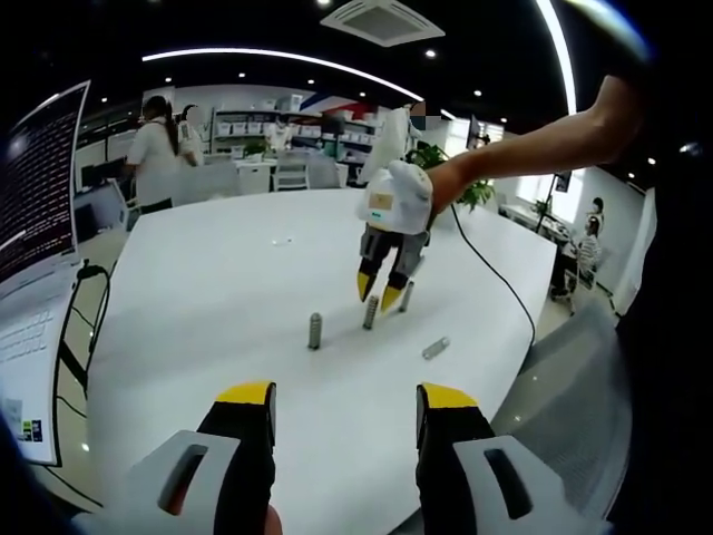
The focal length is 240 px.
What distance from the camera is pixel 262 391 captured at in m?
0.087

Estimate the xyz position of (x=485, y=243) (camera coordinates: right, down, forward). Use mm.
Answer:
(555, -143, 853)

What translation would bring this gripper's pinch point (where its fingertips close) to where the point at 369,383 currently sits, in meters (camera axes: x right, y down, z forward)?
(0.020, 0.073, 0.156)

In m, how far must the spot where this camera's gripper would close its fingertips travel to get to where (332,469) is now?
0.141

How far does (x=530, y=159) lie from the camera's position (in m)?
0.213

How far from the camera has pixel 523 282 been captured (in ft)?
1.944

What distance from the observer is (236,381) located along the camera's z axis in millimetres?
242

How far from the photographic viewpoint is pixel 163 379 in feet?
0.686

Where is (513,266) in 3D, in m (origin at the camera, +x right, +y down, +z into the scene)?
(0.572, -0.040, 0.688)

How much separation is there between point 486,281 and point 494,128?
5.982m

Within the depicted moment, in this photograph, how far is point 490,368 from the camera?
304 mm

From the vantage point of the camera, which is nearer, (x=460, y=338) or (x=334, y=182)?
(x=460, y=338)

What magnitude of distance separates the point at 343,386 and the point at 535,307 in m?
0.541

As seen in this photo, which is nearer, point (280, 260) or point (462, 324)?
point (462, 324)

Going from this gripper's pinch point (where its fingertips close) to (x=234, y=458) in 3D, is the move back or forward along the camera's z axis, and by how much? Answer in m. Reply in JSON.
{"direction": "back", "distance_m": 0.069}

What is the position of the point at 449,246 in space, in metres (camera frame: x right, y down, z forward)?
(0.330, -0.105, 0.735)

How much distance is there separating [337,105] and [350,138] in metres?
1.151

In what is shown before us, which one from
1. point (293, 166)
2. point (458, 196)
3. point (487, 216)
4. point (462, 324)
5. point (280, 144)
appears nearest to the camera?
point (458, 196)

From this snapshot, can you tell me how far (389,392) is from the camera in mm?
263

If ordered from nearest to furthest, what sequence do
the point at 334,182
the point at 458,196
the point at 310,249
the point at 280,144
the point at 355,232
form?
1. the point at 458,196
2. the point at 310,249
3. the point at 355,232
4. the point at 334,182
5. the point at 280,144

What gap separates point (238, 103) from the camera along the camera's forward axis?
3.797m

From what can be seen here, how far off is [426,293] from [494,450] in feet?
1.430

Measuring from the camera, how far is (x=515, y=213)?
8.782ft

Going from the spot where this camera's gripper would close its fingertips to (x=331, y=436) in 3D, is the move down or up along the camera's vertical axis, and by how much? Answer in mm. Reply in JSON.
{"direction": "down", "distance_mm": 106}

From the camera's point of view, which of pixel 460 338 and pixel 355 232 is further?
pixel 355 232

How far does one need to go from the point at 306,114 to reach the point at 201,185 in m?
4.967

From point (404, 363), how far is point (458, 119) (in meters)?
6.452
